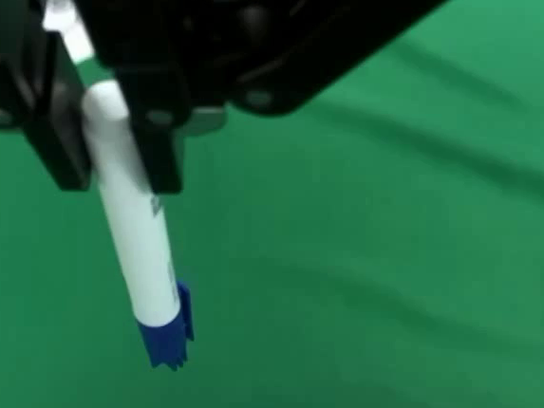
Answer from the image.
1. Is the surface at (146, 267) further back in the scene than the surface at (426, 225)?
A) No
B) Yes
A) No
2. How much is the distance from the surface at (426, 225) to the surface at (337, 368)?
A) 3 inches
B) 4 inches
A) 3 inches
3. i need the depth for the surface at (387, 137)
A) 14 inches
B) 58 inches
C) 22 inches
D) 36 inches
A) 14 inches
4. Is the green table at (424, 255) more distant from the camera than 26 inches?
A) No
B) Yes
A) No
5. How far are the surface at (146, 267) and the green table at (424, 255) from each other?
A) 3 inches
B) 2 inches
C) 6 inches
C) 6 inches
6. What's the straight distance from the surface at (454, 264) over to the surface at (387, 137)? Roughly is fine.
3 inches.
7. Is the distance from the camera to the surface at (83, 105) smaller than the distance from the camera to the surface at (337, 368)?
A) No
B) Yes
B) Yes
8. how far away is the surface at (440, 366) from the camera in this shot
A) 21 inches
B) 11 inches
B) 11 inches
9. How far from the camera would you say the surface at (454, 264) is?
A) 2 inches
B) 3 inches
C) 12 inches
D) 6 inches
C) 12 inches
